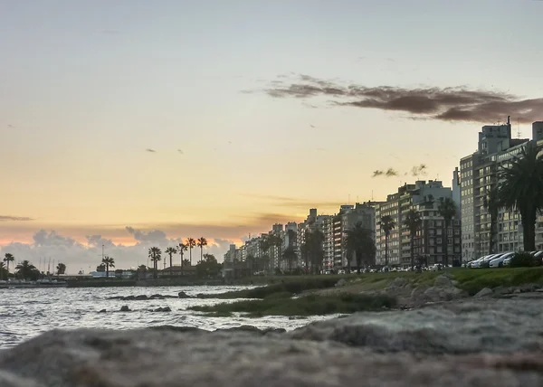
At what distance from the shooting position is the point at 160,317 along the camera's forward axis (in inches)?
2248

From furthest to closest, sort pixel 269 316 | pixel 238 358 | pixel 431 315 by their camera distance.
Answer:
pixel 269 316, pixel 431 315, pixel 238 358

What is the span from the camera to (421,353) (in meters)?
6.19

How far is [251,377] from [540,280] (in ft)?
166

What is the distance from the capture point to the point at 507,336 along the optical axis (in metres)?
6.73

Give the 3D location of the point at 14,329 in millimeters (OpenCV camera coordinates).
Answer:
(-16459, 8707, 44562)

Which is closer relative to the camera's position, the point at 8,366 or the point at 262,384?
the point at 262,384

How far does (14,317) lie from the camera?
62.2 metres

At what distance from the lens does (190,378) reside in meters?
4.38

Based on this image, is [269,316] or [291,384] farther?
[269,316]

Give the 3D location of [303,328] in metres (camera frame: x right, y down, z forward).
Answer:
(0.37, 1.58, 8.12)

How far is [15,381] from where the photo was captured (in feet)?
16.6

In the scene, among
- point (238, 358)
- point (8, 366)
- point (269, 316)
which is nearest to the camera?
point (238, 358)

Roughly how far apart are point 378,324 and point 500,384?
101 inches

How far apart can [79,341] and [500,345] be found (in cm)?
393

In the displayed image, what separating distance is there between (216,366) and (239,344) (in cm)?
116

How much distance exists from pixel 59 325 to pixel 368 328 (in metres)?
46.8

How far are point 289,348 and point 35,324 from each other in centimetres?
4943

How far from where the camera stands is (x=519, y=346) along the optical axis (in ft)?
21.6

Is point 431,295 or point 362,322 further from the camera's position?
point 431,295

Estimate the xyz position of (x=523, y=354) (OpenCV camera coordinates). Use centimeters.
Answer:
(198, 127, 547)

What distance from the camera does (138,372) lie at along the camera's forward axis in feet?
15.6

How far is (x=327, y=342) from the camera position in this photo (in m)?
6.57
